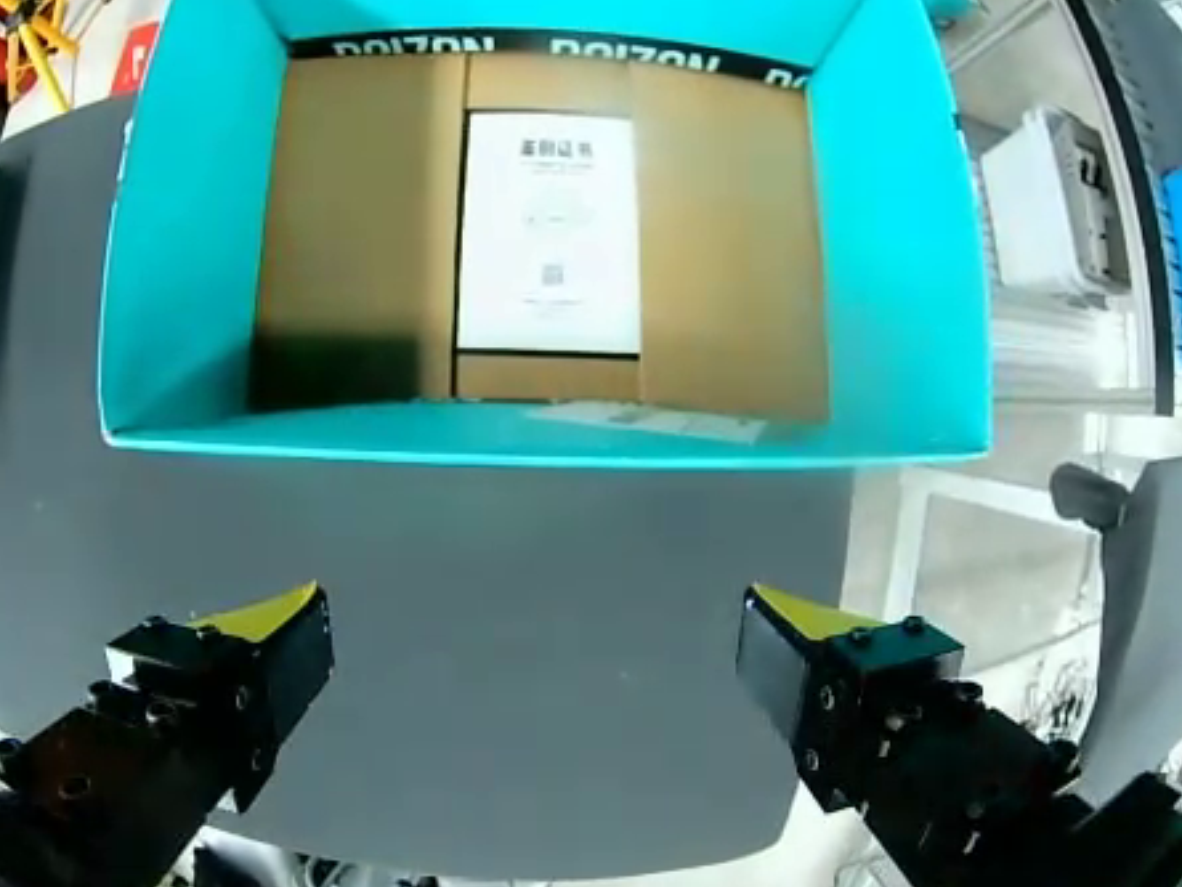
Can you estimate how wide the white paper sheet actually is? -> 4.4 inches
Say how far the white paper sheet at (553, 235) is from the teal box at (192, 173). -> 8.8 inches
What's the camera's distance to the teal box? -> 9.6 inches
